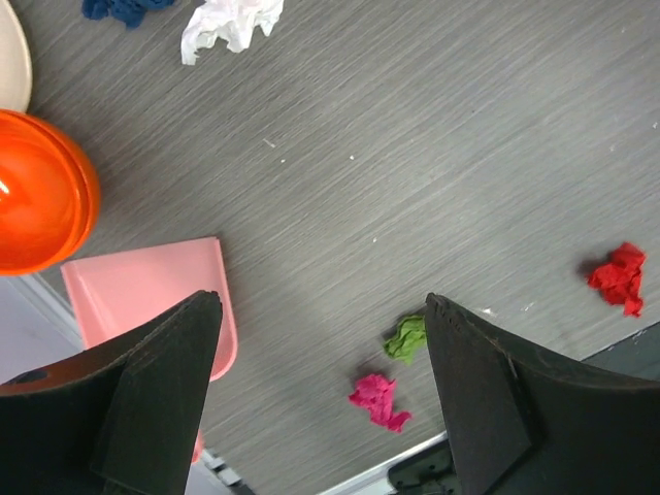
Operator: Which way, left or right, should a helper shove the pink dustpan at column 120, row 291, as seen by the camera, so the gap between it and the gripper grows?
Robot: left
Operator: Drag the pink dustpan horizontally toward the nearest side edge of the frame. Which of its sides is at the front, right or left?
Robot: left
